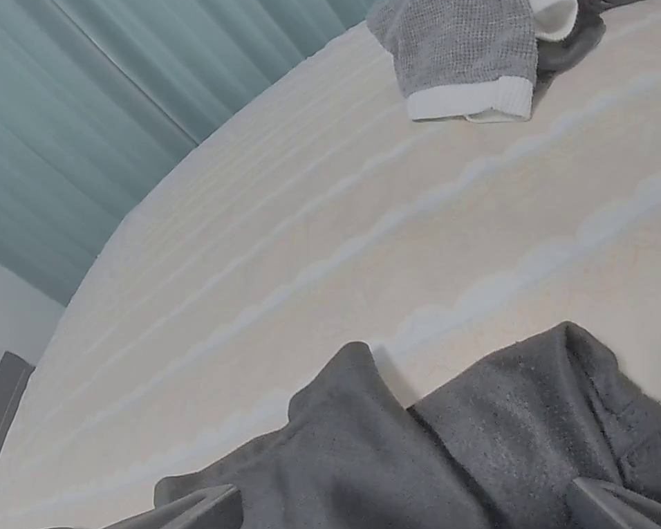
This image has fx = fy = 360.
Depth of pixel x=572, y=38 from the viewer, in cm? 19.0 centimetres
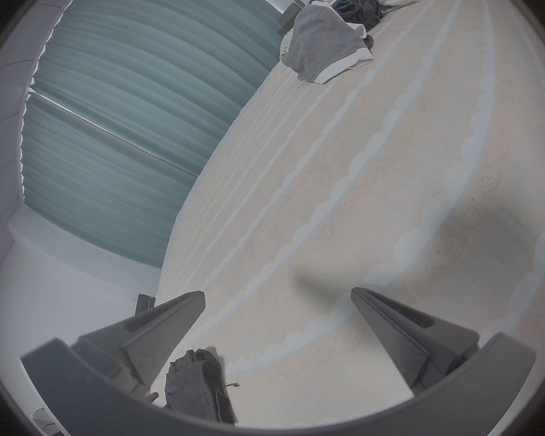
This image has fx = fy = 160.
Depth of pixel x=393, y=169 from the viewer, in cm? 10.3 centimetres
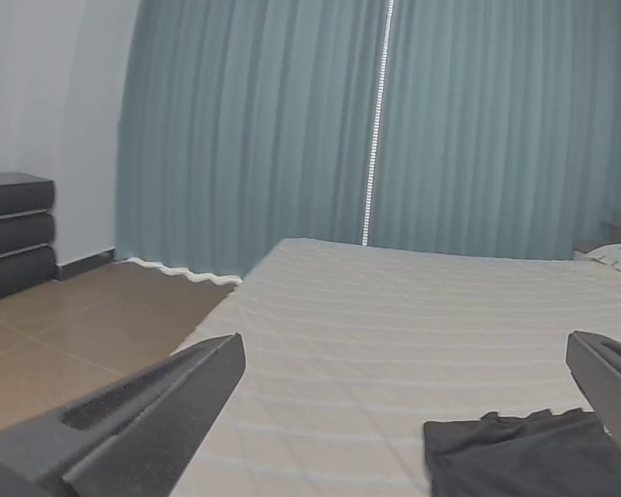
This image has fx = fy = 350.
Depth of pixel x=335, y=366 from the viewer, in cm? 71.2 centimetres
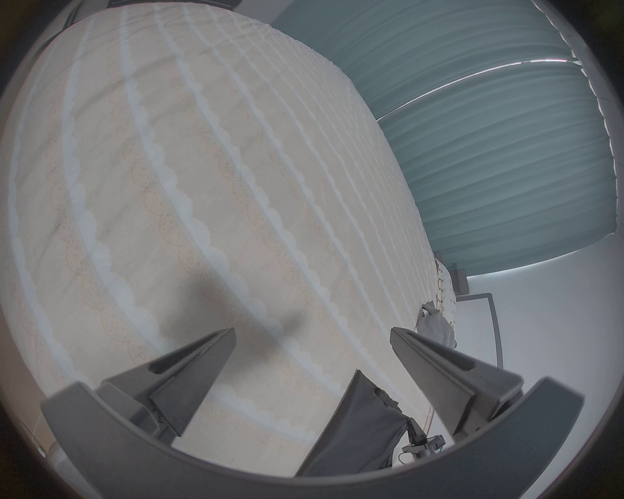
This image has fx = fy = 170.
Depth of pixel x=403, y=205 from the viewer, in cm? 68.2 centimetres
